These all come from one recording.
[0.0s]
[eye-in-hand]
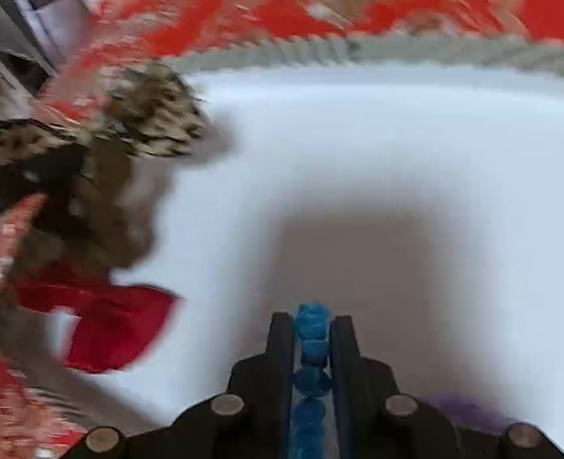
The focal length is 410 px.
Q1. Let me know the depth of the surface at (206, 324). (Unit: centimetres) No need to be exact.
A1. About 19 cm

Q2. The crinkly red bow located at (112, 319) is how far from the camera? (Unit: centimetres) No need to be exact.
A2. About 19 cm

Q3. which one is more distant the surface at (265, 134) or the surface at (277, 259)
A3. The surface at (265, 134)

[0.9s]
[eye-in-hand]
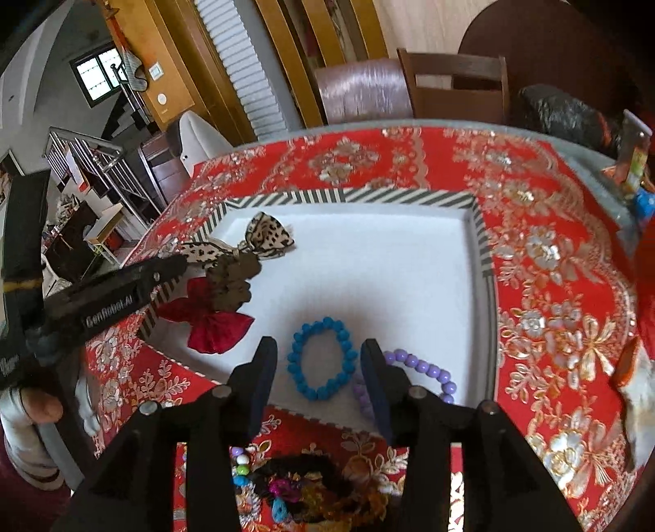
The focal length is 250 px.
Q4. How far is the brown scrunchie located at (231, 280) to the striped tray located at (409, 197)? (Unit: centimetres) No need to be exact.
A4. About 21 cm

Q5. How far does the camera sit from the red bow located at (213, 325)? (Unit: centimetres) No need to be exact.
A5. About 23 cm

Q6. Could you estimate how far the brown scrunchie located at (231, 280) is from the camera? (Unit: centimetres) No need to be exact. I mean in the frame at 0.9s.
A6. About 25 cm

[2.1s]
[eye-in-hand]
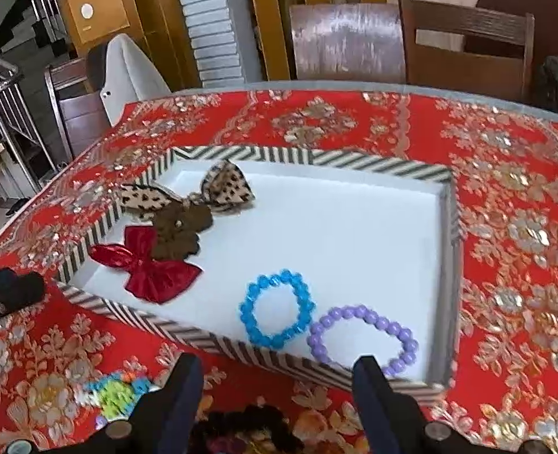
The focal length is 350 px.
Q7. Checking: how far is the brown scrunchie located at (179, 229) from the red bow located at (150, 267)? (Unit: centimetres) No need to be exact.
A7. About 5 cm

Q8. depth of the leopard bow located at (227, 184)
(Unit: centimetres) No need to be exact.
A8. About 34 cm

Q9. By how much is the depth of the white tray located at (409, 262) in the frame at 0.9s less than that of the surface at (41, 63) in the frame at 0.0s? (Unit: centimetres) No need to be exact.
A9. 169 cm

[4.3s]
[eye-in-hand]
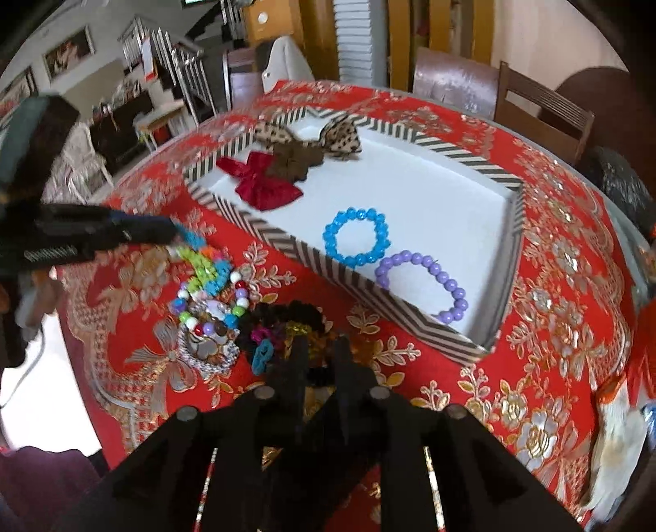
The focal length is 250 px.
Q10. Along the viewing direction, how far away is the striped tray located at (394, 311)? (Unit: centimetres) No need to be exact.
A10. About 15 cm

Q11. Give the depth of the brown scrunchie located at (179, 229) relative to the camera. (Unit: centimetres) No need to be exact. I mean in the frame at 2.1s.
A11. About 32 cm

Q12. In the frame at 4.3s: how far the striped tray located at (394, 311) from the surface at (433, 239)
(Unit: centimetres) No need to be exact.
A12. About 10 cm

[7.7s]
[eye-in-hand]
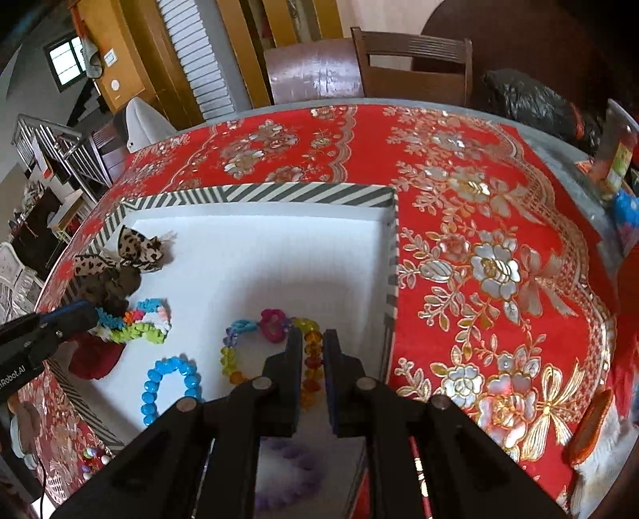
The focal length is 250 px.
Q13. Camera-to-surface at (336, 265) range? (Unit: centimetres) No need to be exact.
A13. About 17 cm

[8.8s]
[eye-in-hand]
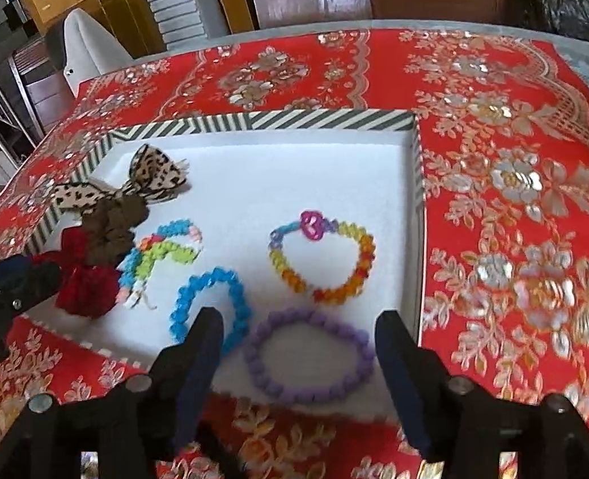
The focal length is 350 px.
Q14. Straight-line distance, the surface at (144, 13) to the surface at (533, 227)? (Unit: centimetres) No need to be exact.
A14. About 131 cm

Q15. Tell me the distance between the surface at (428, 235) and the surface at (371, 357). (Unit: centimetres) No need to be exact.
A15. About 10 cm

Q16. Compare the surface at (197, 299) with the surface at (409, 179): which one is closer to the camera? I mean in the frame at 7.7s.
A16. The surface at (197, 299)

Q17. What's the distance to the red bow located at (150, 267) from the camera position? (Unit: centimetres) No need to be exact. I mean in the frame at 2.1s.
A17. About 29 cm

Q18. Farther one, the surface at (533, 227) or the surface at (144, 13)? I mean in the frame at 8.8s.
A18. The surface at (144, 13)

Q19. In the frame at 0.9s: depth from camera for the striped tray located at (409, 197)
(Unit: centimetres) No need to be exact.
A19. About 24 cm

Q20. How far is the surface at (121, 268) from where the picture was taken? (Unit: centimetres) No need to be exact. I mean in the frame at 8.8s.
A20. About 26 cm

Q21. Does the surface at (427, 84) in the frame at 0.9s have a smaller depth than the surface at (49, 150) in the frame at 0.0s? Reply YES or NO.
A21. NO

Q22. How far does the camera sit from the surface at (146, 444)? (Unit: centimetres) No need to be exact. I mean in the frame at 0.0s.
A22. About 7 cm

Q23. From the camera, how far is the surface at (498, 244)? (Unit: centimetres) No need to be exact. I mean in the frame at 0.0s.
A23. About 15 cm

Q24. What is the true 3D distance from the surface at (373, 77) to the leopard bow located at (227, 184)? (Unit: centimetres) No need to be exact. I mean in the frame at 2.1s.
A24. About 83 cm

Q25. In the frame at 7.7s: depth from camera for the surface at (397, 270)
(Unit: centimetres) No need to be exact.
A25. About 12 cm

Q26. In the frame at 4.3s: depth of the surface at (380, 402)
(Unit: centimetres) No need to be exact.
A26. About 7 cm

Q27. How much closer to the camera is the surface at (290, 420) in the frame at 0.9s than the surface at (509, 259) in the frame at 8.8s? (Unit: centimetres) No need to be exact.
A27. 3 cm

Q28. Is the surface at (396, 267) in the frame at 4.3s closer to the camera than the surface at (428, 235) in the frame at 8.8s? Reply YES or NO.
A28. YES

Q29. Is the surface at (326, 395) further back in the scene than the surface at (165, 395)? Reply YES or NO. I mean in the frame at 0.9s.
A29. NO

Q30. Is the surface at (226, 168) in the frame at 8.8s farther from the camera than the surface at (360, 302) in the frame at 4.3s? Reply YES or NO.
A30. YES

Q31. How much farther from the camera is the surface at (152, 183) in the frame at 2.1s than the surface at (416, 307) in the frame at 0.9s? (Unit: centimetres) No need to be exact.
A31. 20 cm

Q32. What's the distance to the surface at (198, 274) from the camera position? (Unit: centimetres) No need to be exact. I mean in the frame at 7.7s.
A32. About 19 cm

